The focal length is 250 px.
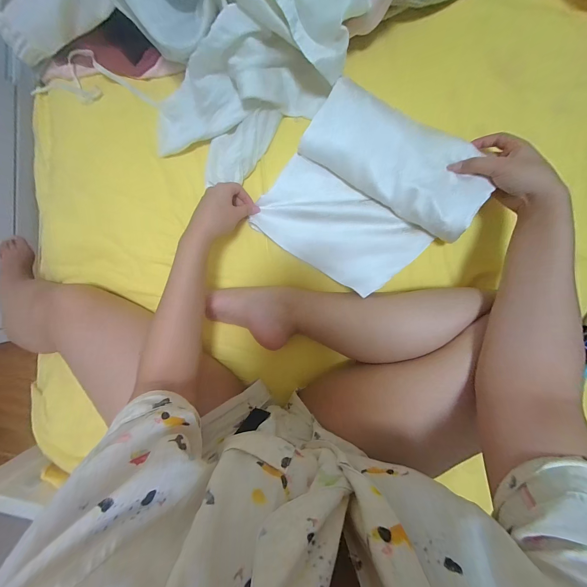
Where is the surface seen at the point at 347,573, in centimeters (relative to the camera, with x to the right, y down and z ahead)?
(4.3, 22.4, 20.2)

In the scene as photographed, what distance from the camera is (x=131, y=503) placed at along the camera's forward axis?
0.19 metres

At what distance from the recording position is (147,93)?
0.45 metres

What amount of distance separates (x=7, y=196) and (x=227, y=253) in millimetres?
1209

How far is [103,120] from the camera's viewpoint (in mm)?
468

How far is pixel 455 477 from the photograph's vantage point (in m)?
0.46

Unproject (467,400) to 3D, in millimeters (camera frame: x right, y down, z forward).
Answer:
(225, 138, 326)

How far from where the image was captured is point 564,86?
378 mm

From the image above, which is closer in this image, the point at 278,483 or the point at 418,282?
the point at 278,483

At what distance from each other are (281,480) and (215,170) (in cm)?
46.0

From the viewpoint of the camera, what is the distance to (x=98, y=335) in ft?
1.44

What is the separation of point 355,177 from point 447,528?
419 millimetres

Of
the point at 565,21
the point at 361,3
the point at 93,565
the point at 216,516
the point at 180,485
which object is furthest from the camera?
the point at 565,21

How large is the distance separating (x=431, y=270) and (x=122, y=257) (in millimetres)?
570

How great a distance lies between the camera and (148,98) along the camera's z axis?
45.1 centimetres

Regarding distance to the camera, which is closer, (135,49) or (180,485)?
(180,485)

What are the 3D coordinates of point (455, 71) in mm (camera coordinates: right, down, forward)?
(246, -335, 382)

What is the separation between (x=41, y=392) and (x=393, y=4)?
99.8cm

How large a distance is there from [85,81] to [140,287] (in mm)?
392

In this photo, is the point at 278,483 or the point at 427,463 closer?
the point at 278,483

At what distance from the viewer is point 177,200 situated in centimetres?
47.3

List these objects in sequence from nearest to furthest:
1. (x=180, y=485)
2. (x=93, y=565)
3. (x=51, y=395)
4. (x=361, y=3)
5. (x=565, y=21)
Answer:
(x=93, y=565), (x=180, y=485), (x=361, y=3), (x=565, y=21), (x=51, y=395)

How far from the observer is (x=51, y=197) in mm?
512
